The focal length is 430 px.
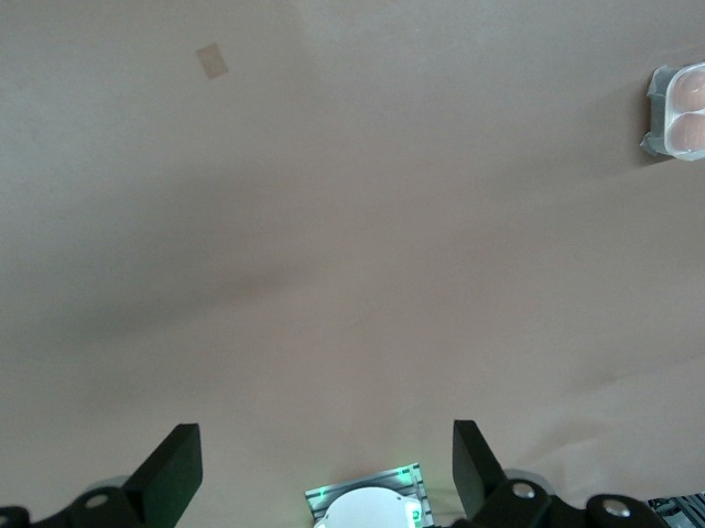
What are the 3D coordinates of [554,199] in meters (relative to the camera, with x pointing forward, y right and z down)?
(0.539, 0.252, -0.088)

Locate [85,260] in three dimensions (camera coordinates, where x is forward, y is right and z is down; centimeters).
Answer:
(51.0, -32.6, -1.0)

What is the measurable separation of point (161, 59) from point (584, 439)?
819 mm

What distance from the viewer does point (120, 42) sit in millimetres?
428

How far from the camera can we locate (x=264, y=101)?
0.462 m

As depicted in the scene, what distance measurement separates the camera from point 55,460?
2.038 ft

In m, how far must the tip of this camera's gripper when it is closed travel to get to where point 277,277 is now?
0.393

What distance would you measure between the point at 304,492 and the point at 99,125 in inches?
23.79

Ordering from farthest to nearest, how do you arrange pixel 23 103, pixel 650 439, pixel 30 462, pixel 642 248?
1. pixel 650 439
2. pixel 30 462
3. pixel 642 248
4. pixel 23 103

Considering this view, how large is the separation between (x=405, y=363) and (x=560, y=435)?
313 mm

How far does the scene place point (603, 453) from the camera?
28.76 inches

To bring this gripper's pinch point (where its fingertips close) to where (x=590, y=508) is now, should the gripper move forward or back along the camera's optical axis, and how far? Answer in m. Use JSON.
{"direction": "back", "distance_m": 0.067}

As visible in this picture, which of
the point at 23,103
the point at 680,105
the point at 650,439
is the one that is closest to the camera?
the point at 23,103

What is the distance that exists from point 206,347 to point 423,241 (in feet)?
1.051

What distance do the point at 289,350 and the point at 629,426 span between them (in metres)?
0.585

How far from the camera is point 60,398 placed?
22.88 inches

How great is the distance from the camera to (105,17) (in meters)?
0.418

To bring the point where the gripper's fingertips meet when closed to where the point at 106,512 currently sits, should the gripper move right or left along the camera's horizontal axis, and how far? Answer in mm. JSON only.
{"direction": "left", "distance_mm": 48}

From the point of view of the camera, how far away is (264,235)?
521 millimetres

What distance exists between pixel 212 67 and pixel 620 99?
0.467 metres

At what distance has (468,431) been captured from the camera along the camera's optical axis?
137 millimetres

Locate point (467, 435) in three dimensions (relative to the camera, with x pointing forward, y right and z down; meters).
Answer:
(0.135, 0.036, 0.053)

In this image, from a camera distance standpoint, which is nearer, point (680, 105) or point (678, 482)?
point (680, 105)

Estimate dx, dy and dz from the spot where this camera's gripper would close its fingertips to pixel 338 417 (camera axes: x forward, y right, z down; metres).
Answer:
(0.477, -0.016, 0.162)

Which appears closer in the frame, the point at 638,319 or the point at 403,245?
the point at 403,245

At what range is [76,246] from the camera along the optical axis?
0.503 metres

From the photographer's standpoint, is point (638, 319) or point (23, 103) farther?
point (638, 319)
